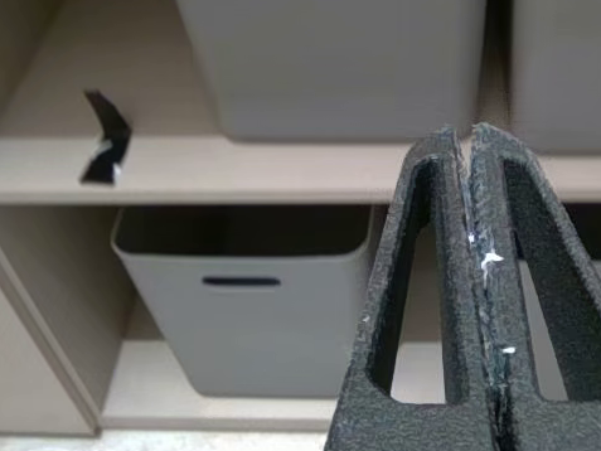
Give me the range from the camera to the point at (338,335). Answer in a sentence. In this image, the depth of the point at (338,335) is roughly 93.8 cm.
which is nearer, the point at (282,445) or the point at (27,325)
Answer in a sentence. For the point at (282,445) versus the point at (27,325), closer to the camera is the point at (27,325).
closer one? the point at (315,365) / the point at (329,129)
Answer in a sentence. Depth-wise, of the point at (315,365) and the point at (329,129), the nearer is the point at (329,129).
